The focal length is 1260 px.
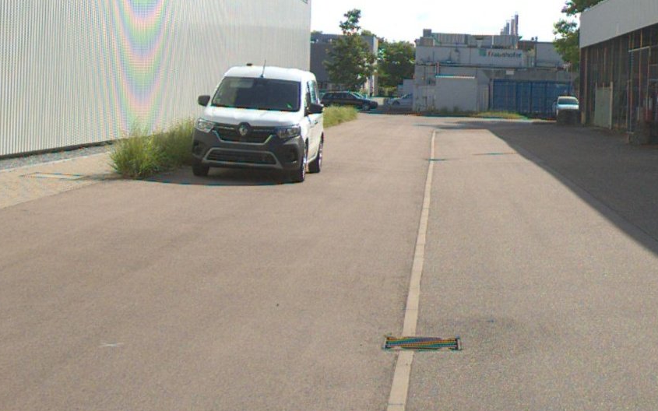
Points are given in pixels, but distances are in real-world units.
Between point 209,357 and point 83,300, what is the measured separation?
2048 mm

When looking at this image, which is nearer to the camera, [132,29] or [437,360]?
[437,360]

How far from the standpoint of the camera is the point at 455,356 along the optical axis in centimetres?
779

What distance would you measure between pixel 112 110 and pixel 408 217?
13.0m

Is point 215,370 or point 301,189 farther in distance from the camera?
point 301,189

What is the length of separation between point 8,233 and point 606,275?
18.9 ft

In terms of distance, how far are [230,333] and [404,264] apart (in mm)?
3783

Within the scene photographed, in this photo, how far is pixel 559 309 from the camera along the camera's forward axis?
9232mm

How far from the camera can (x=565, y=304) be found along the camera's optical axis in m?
9.43

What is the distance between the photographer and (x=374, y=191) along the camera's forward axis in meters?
19.8

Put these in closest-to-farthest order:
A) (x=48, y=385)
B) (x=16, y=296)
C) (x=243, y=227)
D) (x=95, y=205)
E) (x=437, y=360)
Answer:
(x=48, y=385), (x=437, y=360), (x=16, y=296), (x=243, y=227), (x=95, y=205)

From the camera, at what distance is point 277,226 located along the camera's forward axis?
14390 millimetres

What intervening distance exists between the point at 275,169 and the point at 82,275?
10.00 metres

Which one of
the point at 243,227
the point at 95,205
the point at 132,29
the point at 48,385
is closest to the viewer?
the point at 48,385

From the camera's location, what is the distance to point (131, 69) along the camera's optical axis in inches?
1136

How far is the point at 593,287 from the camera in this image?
401 inches

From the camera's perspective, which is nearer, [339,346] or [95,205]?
[339,346]

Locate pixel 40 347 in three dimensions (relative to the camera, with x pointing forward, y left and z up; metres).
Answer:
(7.62, 1.65, -0.77)

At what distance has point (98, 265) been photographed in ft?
35.5

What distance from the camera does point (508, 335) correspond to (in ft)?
27.5

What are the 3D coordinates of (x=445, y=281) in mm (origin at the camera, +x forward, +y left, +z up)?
(10799, -994, -621)

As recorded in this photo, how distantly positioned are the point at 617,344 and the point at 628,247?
4928 mm

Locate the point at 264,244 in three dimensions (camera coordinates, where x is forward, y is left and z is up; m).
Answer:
(12.90, 0.64, -0.36)
